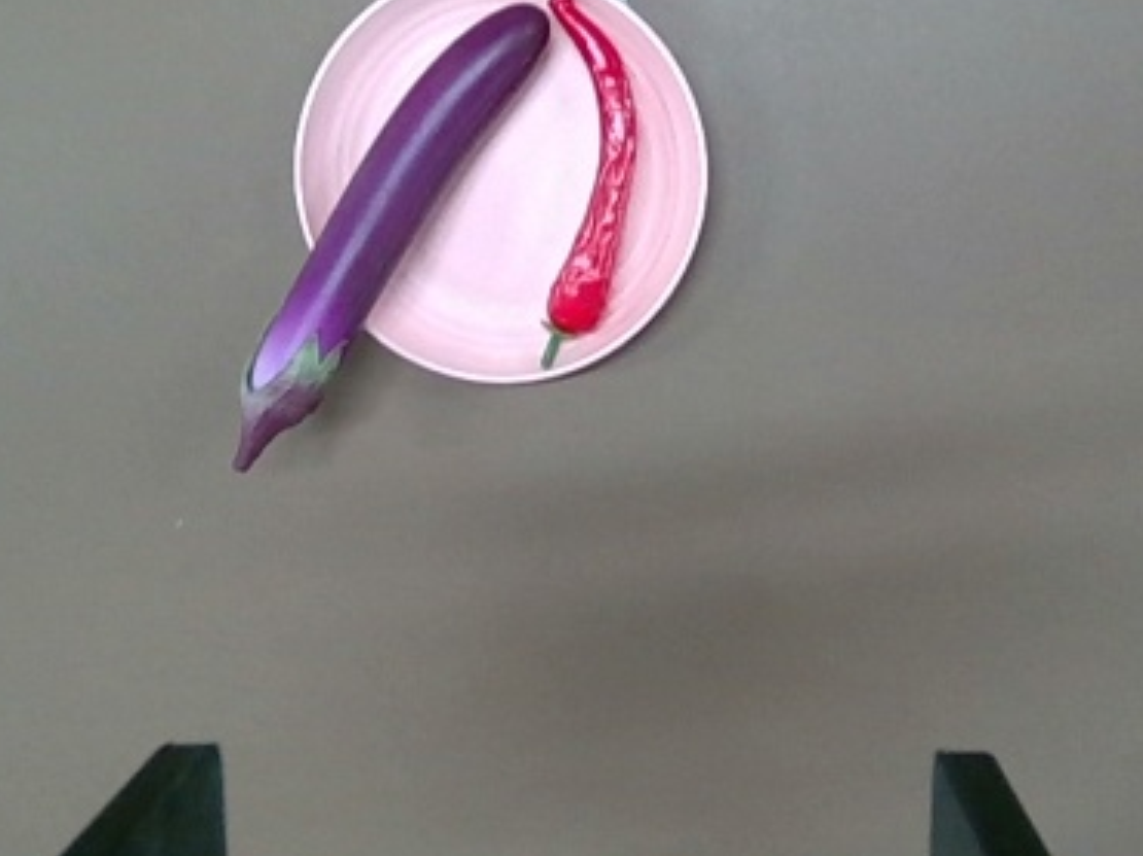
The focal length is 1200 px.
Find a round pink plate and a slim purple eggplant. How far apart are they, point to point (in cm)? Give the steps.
Round pink plate: pixel (520, 233), depth ≈ 58.4 cm
Slim purple eggplant: pixel (403, 186), depth ≈ 54.7 cm
Gap in the image plane ≈ 5.3 cm
Depth gap = 58.4 - 54.7 = 3.7 cm
Straight-line distance = sqrt(gap in the image plane^2 + depth gap^2) = sqrt(5.3^2 + 3.7^2) = 6.5 cm
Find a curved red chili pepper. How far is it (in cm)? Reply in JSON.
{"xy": [603, 171], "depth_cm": 56.5}
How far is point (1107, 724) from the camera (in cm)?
59.3
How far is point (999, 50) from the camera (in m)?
0.557
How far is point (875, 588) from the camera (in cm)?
59.4
